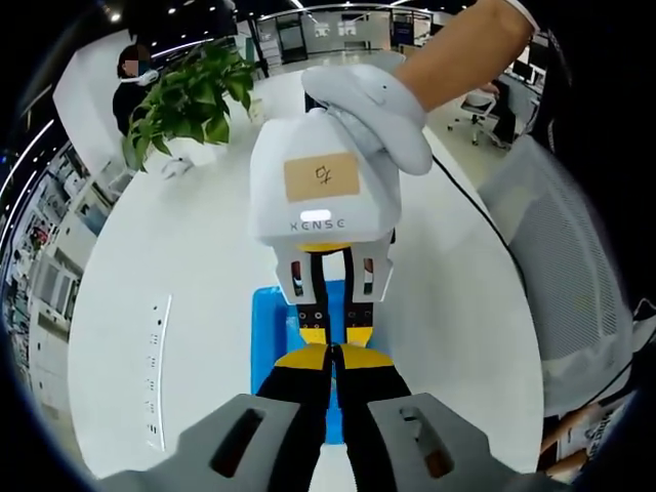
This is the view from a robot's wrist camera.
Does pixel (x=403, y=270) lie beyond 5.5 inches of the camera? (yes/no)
Yes.

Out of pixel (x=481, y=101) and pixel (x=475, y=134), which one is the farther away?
Of pixel (x=481, y=101) and pixel (x=475, y=134), the one farther from the camera is pixel (x=475, y=134).

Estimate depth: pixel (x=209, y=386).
Judging by eye, pixel (x=209, y=386) is 8.3 inches from the camera.

